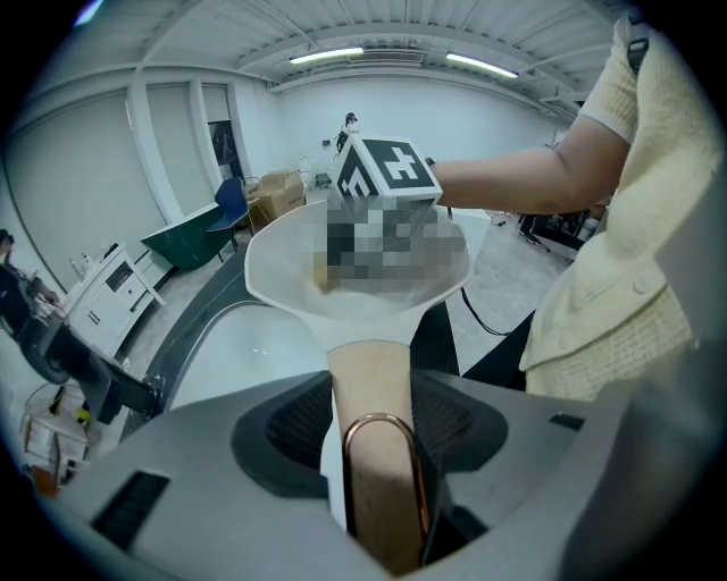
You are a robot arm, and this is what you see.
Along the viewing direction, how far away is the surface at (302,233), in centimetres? 30.1 centimetres
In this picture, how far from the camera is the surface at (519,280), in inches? 55.4 inches
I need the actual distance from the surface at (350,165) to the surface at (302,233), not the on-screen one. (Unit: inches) 8.2 inches
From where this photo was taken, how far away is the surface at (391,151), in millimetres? 114 millimetres
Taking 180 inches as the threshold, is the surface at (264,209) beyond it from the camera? no
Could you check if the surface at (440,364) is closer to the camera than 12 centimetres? no
